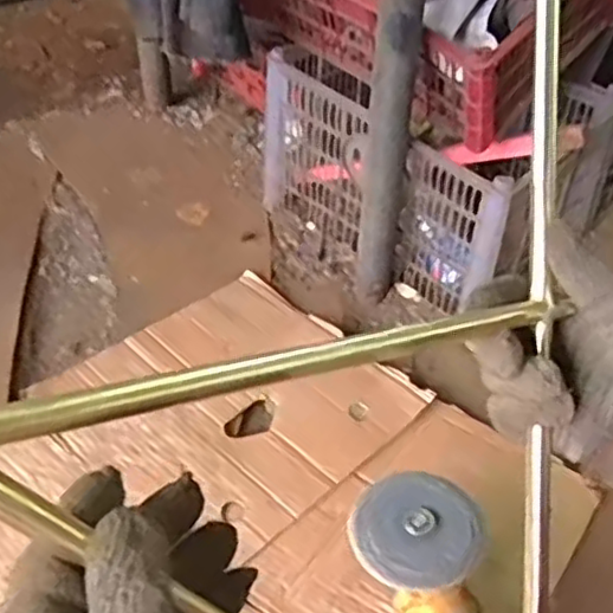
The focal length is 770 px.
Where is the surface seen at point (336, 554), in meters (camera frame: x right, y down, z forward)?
(0.034, 0.252, 0.775)

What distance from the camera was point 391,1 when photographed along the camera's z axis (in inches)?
29.59

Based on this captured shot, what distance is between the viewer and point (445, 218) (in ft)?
3.090

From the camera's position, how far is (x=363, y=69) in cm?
96.1

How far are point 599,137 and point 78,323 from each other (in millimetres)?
738

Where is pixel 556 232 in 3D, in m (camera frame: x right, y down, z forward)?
(0.152, -0.045, 0.447)

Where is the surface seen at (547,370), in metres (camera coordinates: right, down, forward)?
(0.136, 0.036, 0.415)

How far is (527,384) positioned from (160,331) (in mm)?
627

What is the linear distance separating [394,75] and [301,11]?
20.8 centimetres

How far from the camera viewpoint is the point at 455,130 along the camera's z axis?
91.6 cm

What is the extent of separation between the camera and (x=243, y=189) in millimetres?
1184

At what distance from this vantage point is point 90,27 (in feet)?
4.937

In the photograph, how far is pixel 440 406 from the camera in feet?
2.972

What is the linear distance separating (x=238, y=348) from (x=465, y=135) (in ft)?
1.228

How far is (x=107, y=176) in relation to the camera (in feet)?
3.954

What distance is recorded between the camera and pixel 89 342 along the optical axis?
1.006m

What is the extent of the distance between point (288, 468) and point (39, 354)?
34.6 centimetres
